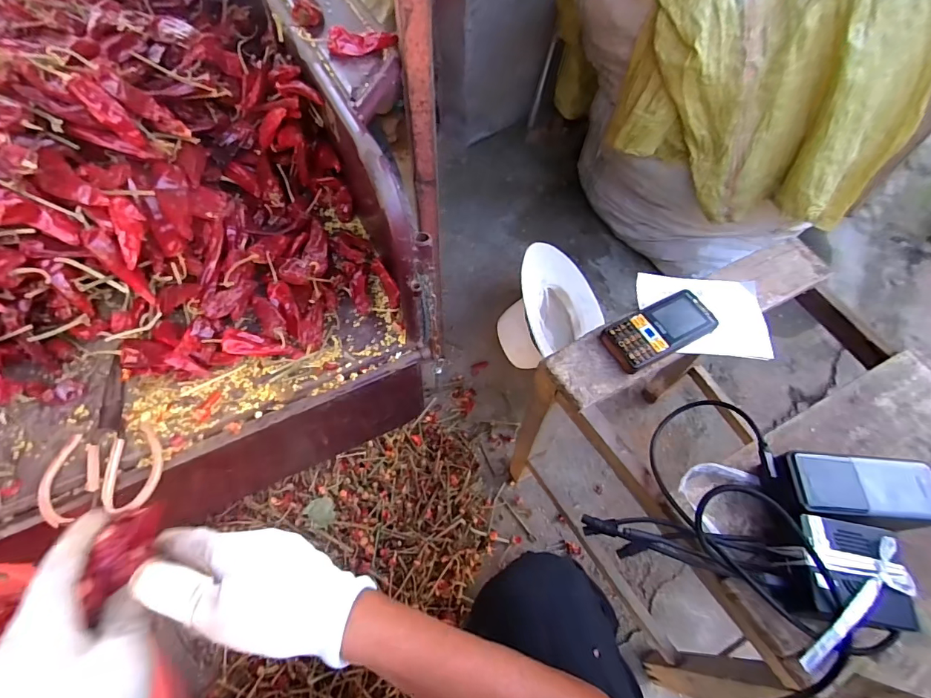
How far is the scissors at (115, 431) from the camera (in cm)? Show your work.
Opposite edges: (123, 370), (39, 511)
Actual size across the line of sight ≈ 17.8 cm
Size in pixels = √((123 − 39)² + (511 − 370)²) = 164 px
Focal length ≈ 440 px
Depth = focal length × actual size ÷ size in pixels = 440 × 17.8 ÷ 164 = 47.8 cm
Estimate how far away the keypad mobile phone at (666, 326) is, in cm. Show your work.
Opposite edges: (610, 354), (705, 306)
Actual size across the line of sight ≈ 12.1 cm
Size in pixels = √((705 − 610)² + (354 − 306)²) = 106 px
Depth = focal length × actual size ÷ size in pixels = 440 × 12.1 ÷ 106 = 50.2 cm
